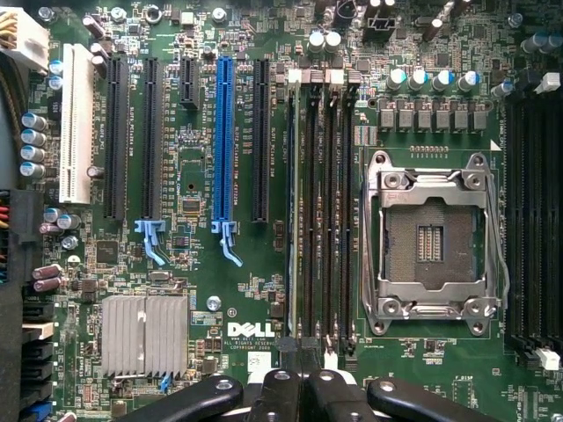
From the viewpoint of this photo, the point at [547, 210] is 194 millimetres away.
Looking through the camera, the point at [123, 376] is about 187 millimetres away.
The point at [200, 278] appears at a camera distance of 196 millimetres.
